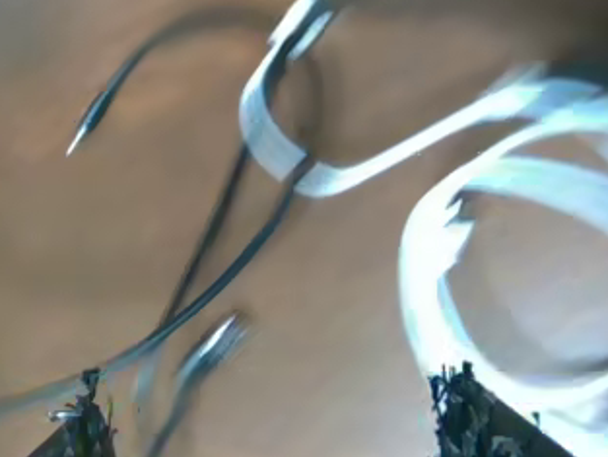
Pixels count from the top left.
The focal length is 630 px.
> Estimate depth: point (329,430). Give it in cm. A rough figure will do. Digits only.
25
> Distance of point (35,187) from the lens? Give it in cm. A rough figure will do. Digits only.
36
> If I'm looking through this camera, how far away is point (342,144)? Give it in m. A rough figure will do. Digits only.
0.24
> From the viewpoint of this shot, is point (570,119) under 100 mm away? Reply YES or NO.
NO.
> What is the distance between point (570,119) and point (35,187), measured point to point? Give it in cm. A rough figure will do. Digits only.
29
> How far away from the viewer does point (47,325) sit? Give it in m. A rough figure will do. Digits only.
0.36
